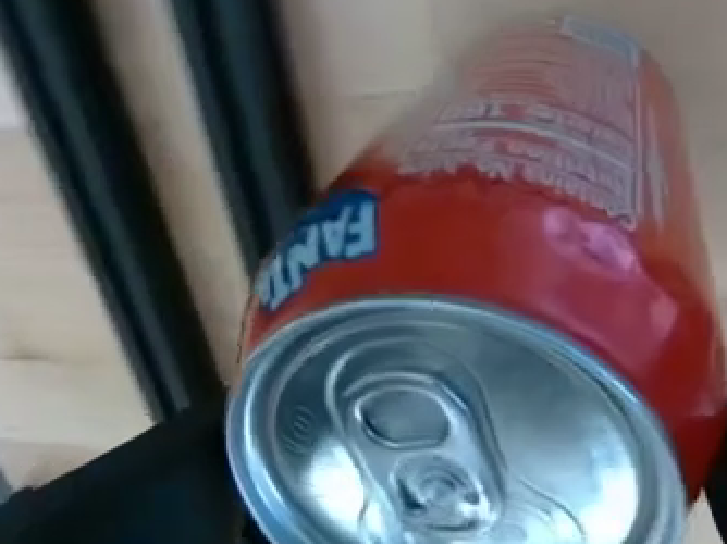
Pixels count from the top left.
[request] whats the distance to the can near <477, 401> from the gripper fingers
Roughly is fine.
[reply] 3 centimetres
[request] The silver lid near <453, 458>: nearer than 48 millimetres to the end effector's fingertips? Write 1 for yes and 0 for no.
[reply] 1
